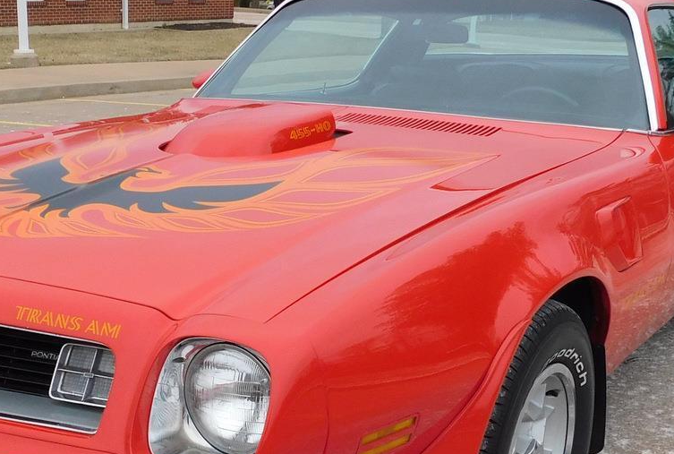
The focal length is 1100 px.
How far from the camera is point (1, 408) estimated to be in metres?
1.98

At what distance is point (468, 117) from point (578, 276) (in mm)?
920

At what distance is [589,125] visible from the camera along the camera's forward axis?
3.29 meters

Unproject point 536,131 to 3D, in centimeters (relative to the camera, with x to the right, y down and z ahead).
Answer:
(56, -27, 323)

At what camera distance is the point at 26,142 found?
10.9ft

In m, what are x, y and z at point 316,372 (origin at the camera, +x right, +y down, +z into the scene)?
(-0.03, 0.24, 1.82)

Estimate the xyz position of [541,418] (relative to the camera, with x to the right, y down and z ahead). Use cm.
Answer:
(48, 45, 263)

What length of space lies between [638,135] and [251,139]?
112 centimetres

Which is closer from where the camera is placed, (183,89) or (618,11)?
(618,11)

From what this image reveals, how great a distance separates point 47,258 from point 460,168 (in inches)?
42.8

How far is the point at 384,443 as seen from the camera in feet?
6.51

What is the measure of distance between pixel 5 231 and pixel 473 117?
61.7 inches

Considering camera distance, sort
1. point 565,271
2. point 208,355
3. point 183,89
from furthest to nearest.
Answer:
point 183,89 → point 565,271 → point 208,355

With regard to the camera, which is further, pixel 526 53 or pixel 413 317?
pixel 526 53

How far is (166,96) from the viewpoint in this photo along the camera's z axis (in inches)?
528

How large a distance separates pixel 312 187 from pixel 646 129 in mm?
1203

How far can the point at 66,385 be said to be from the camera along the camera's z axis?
1.98 meters

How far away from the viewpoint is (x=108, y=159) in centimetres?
293

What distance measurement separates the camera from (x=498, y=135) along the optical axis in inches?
124

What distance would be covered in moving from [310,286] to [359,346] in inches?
5.6

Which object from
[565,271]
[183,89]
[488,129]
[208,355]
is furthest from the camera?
[183,89]

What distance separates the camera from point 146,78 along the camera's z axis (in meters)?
14.4

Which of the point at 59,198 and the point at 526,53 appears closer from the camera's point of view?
the point at 59,198
